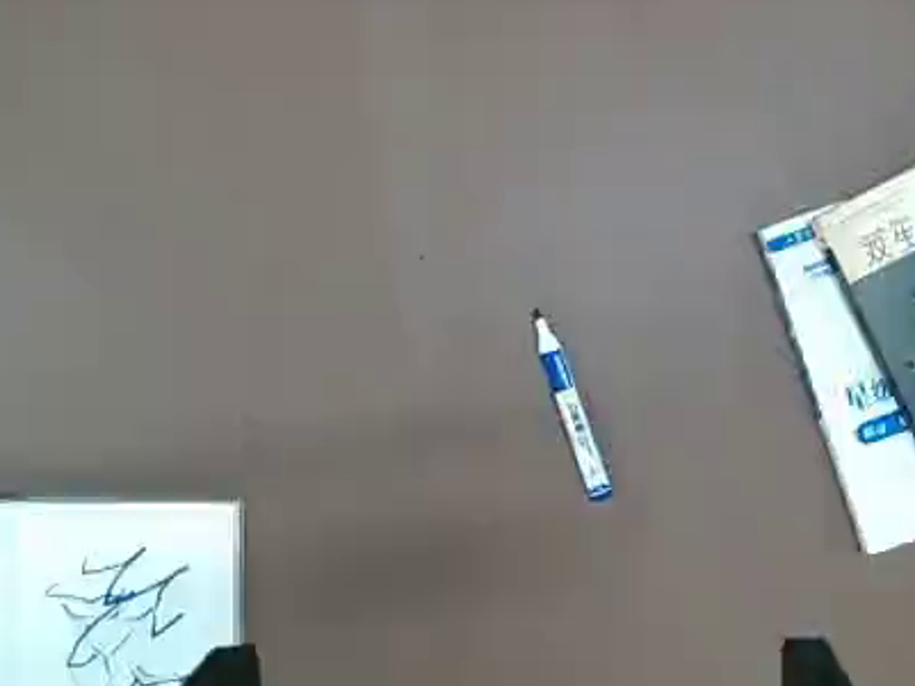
1. Give me the fingertip distance to the marker. (Unit: centimeters)
44.2 cm
